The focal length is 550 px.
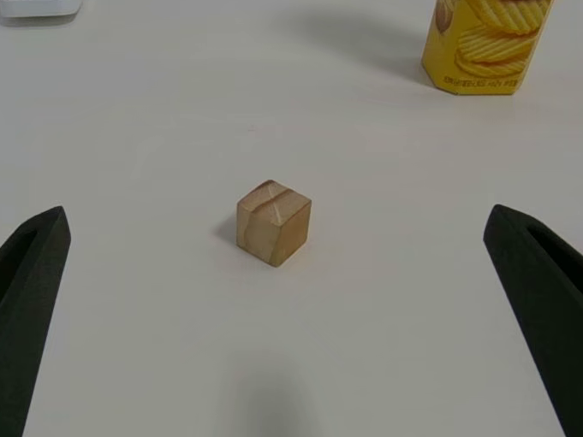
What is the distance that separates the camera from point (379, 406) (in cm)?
20.1

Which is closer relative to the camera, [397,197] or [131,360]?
[131,360]

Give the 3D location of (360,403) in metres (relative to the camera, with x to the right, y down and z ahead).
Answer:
(0.025, 0.068, 0.202)

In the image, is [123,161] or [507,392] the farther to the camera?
[123,161]

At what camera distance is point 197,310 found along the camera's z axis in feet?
0.751

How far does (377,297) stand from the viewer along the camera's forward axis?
0.244 meters

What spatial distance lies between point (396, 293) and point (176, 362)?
0.330ft

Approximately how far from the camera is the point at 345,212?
28.8cm

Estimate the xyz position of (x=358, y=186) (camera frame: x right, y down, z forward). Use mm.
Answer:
(36, -17, 307)

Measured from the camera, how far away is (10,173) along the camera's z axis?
292 mm

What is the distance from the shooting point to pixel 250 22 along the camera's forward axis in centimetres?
47.9

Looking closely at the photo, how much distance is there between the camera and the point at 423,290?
25.0cm

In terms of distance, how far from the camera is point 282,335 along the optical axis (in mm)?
223

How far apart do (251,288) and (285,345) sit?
0.111 ft

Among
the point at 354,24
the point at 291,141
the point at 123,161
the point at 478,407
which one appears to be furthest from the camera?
the point at 354,24

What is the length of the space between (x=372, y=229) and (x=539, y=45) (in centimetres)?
29.1

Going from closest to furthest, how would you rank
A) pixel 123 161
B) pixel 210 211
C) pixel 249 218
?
pixel 249 218
pixel 210 211
pixel 123 161

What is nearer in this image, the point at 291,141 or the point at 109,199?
the point at 109,199

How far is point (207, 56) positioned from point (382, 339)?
11.04 inches

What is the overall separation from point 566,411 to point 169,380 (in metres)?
0.144

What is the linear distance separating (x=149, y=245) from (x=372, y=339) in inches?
4.39

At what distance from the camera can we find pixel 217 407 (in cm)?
19.5

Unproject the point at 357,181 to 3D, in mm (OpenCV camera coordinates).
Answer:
(35, -20, 310)
